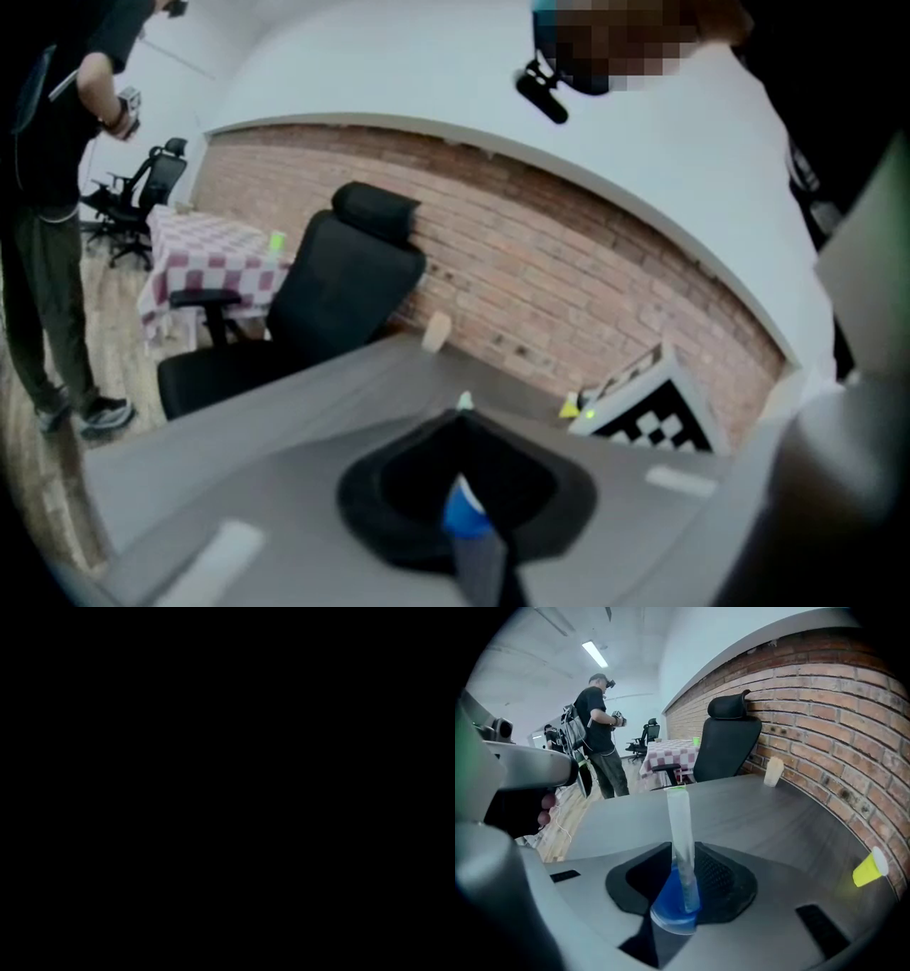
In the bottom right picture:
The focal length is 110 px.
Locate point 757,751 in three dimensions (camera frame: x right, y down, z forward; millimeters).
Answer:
(401, -205, 495)

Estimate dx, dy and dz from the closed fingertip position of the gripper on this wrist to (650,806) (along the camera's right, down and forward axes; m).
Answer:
(-0.082, -0.008, 0.174)

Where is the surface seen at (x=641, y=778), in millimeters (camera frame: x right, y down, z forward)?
(-875, -227, 2129)

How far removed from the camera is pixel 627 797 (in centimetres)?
32.0

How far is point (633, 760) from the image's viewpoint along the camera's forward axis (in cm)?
303.7

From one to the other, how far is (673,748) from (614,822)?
2.699ft

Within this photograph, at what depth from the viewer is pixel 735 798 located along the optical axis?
0.293 m

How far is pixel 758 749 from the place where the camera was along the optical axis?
488mm

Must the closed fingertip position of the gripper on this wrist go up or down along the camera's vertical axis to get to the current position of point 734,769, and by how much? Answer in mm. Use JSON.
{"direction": "up", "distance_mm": 151}

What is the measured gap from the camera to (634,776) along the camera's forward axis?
87.76 inches

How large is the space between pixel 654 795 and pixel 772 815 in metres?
0.334

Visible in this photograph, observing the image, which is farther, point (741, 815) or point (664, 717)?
point (664, 717)

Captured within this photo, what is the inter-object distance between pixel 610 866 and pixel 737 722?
0.702 metres

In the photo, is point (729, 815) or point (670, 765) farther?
point (670, 765)

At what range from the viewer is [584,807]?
136.0 cm

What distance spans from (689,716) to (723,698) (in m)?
0.933

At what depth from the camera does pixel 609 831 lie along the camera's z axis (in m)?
0.204

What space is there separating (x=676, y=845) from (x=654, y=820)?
0.149 m

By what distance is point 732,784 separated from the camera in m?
0.361

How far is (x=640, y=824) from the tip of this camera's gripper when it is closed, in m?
0.152

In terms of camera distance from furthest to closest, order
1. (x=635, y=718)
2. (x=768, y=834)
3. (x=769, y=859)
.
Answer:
(x=635, y=718), (x=768, y=834), (x=769, y=859)

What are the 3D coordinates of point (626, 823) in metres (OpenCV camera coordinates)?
(-0.131, 0.080, 0.226)

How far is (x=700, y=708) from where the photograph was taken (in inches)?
37.69

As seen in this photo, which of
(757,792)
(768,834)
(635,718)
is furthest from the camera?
(635,718)

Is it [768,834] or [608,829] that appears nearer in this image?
[768,834]

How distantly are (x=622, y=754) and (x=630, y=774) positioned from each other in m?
1.389

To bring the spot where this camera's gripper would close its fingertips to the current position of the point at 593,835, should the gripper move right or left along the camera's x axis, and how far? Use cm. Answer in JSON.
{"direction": "left", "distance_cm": 19.8}
